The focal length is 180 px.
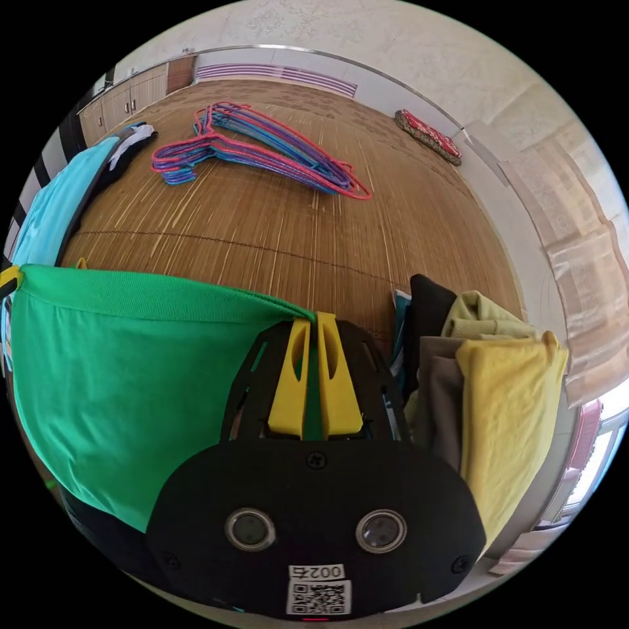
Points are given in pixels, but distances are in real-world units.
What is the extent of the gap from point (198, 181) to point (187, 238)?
0.14m

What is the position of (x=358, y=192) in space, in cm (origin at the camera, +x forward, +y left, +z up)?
(35.9, -9.7, 29.0)

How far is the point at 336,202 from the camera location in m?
0.32

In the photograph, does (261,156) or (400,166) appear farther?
(400,166)

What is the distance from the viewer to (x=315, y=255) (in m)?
0.27

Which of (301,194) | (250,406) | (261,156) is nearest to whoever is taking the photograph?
(250,406)

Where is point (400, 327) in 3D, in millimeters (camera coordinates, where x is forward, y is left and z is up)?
(271, -131, -14)

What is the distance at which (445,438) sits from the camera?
0.296 ft

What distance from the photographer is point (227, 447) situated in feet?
0.15

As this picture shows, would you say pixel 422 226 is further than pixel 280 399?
Yes

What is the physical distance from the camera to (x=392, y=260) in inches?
12.77

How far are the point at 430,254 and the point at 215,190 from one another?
0.48m

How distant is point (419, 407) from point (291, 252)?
0.801 feet

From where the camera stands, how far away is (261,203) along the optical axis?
26.4cm

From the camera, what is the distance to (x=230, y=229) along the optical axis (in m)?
0.23

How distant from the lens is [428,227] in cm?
42.4

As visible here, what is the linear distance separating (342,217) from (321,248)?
9.5 centimetres

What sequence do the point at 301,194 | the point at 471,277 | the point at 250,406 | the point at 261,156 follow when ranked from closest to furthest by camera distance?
1. the point at 250,406
2. the point at 261,156
3. the point at 301,194
4. the point at 471,277

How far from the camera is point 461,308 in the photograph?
16.2 cm

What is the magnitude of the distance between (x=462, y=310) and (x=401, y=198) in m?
0.43

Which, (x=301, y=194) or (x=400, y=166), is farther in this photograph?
(x=400, y=166)

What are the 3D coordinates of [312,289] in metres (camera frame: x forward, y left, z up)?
(0.250, 0.006, 0.039)

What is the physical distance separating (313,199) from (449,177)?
118.4 centimetres
